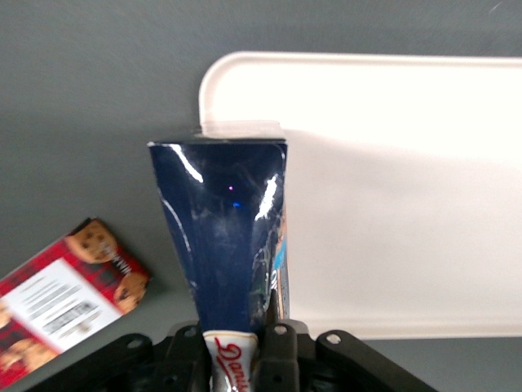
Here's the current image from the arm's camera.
With respect to the gripper tips, the lateral displacement of the pale pink tray at (x=391, y=188) is 11.5 centimeters to the right.
Depth-wise, along the approach, the flat red cookie box at (x=66, y=295) lies in front of the fingers by 6.6 centimeters.
The axial distance from the jaws to the pale pink tray at (x=391, y=188) is 9.9 centimeters.
The off-center distance of the flat red cookie box at (x=66, y=295) from the gripper centerline is 13.3 centimeters to the left.
